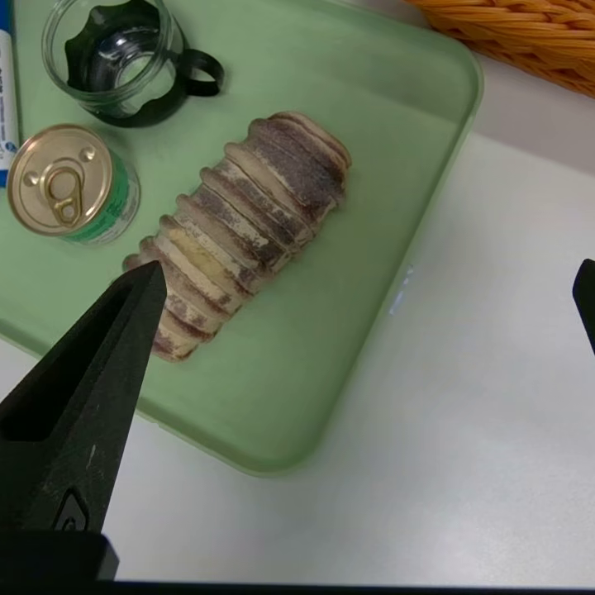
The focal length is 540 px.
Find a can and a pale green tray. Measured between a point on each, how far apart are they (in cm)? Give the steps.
Can: pixel (73, 187), depth ≈ 30.2 cm
Pale green tray: pixel (319, 59), depth ≈ 32.7 cm
Offset across the image ≈ 16.2 cm
Depth offset = 32.7 - 30.2 = 2.5 cm
Straight-line distance = √(offset across the image² + depth offset²) = √(16.2² + 2.5²) = 16.4 cm
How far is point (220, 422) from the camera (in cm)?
30.2
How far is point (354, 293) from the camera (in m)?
0.302
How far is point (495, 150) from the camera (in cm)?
30.4
